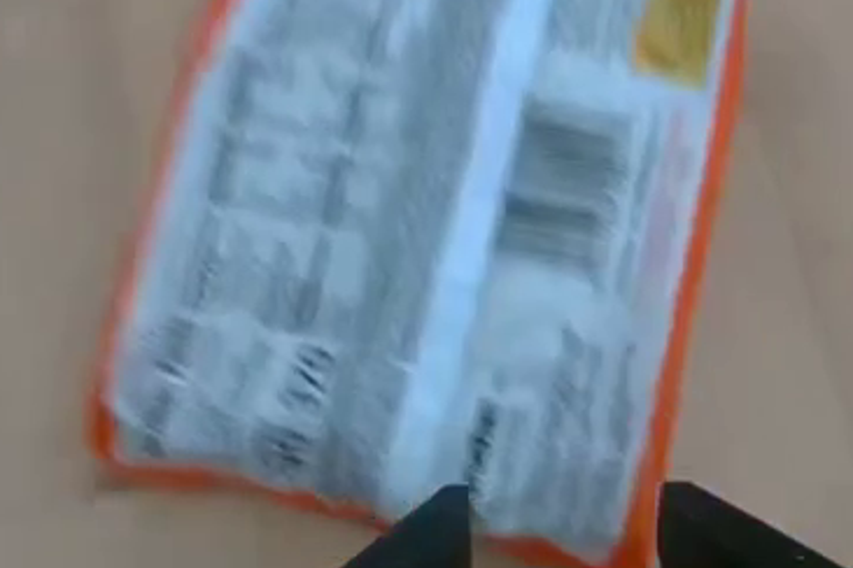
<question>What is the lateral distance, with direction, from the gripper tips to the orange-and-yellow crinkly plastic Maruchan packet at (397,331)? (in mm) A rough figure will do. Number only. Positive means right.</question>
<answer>-27</answer>
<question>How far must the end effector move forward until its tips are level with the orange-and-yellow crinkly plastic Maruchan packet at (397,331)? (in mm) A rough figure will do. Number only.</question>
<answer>36</answer>
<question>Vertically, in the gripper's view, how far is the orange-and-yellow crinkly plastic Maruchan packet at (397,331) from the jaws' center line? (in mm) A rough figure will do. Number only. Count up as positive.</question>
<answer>16</answer>
